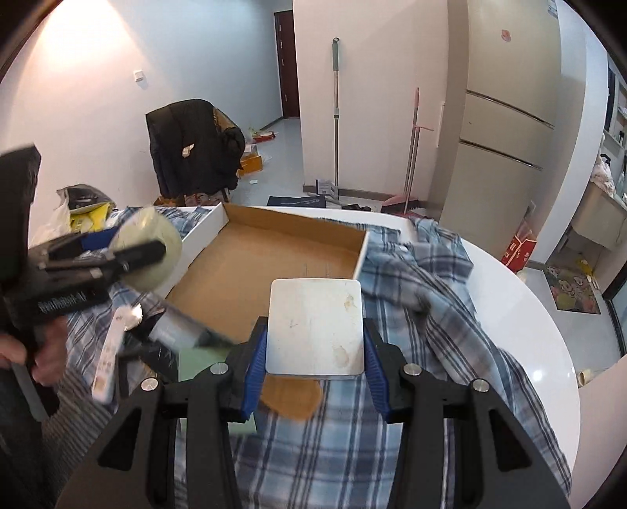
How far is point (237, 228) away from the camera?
374 millimetres

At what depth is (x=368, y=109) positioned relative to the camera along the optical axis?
1265 mm

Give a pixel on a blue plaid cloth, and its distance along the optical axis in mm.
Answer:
(431,333), 223 mm

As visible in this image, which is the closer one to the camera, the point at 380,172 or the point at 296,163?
the point at 380,172

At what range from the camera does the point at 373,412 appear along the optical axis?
191 millimetres

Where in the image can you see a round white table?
[529, 313]

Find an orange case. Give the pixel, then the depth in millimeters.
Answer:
[290, 396], 194 millimeters

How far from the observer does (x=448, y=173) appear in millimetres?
1060

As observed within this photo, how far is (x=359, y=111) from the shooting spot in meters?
1.291

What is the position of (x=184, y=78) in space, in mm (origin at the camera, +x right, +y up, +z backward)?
(-1231, 1769, -1565)

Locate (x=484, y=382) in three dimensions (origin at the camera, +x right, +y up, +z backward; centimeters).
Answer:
(6.2, -4.3, -6.1)

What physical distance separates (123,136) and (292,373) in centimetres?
208.6

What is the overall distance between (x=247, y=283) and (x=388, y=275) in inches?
6.99

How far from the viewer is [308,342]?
0.104 metres

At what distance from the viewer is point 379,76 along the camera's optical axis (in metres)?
1.090

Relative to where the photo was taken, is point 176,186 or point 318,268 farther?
point 176,186

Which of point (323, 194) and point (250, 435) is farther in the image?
point (323, 194)

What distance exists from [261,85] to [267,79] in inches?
8.94

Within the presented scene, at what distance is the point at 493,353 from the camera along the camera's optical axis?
6.72 inches

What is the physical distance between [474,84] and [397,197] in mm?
870

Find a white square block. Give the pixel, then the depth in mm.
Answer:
(316,321), 108 mm
